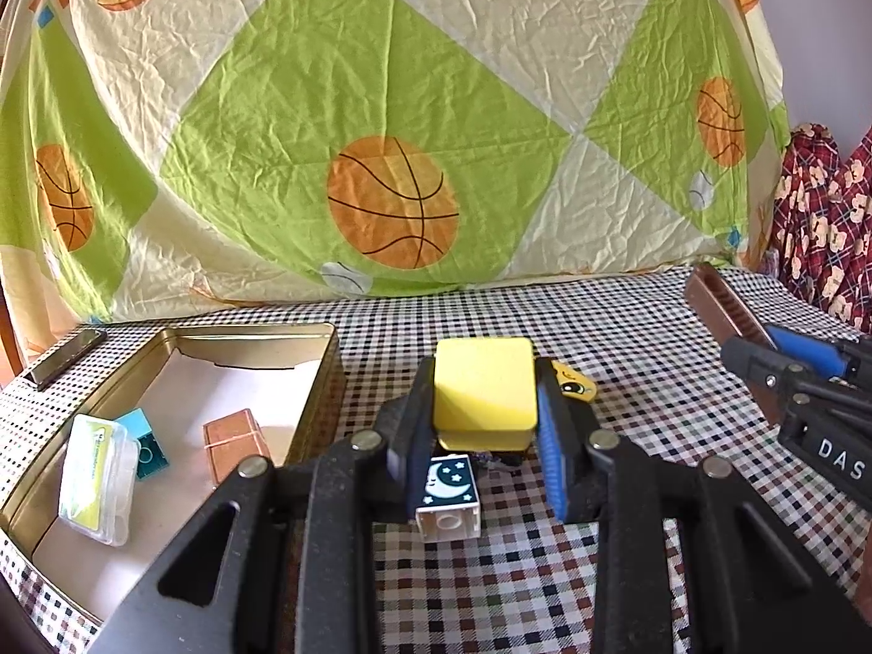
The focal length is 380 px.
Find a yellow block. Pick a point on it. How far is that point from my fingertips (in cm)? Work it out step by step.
Where the fingertips would meet: at (483, 371), depth: about 13.1 cm
Yellow block: at (483, 378), depth: about 10.4 cm
Forward = object depth - fingertip depth = 10.4 - 13.1 = -2.7 cm
Right of the fingertips: about 0.0 cm
Down from the fingertips: about -0.5 cm
Distance = sqrt(forward^2 + right^2 + down^2) = sqrt((-2.7)^2 + 0.0^2 + (-0.5)^2) = 2.7 cm
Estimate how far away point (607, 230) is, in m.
0.51
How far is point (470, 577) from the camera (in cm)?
13.8
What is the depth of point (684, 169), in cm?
52.1
